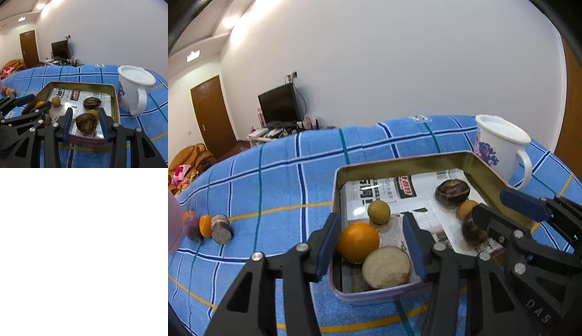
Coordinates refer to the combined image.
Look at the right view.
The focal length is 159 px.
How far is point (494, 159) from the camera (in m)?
0.170
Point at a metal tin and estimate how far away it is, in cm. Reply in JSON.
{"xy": [400, 162], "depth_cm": 20.7}
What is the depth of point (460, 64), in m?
0.709
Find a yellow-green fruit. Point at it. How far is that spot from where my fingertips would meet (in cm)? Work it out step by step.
Where the fingertips would meet: pixel (370, 218), depth: about 13.1 cm
Yellow-green fruit: pixel (379, 212), depth: about 16.7 cm
Ahead = object depth - fingertip depth = 16.7 - 13.1 = 3.6 cm
Right of the fingertips: about 0.9 cm
Down from the fingertips: about 0.3 cm
Straight-line distance = sqrt(ahead^2 + right^2 + down^2) = sqrt(3.6^2 + 0.9^2 + 0.3^2) = 3.7 cm
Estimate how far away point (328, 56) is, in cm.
105.4
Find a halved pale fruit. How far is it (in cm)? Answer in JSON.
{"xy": [386, 267], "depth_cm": 9.7}
